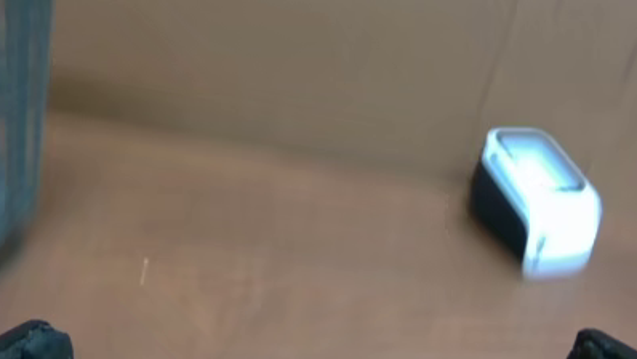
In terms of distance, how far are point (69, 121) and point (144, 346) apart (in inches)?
16.39

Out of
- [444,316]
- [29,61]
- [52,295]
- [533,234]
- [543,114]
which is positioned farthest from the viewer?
[543,114]

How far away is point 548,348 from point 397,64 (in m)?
0.333

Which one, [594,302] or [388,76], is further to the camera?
[388,76]

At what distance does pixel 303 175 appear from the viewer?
62.3cm

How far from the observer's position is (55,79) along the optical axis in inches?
25.20

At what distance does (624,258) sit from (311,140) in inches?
14.84

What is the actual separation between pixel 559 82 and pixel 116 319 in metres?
0.514

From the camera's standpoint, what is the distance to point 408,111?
0.616 meters

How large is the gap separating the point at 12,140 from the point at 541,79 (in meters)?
0.525

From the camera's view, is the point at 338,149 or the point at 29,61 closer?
the point at 29,61

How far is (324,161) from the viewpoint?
65.4 centimetres

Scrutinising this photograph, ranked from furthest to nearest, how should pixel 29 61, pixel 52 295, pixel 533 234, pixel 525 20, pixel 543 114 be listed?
pixel 543 114 > pixel 525 20 > pixel 533 234 > pixel 52 295 > pixel 29 61

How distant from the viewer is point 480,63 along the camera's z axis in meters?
0.584

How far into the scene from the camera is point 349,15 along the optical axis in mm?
574

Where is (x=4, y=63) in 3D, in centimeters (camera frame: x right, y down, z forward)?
(-18.0, -6.7, 29.3)

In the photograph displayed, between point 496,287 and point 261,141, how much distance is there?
1.068 feet

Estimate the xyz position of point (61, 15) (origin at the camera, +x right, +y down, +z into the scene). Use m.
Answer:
(-0.304, -0.194, 0.604)

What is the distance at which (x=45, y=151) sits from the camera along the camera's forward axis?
569 millimetres

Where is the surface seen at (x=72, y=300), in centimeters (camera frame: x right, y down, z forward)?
(-17.5, 8.6, 36.9)

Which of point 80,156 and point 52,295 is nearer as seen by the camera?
point 52,295

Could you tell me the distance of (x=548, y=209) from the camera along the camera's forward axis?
1.616 feet

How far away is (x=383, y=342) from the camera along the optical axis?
0.386m
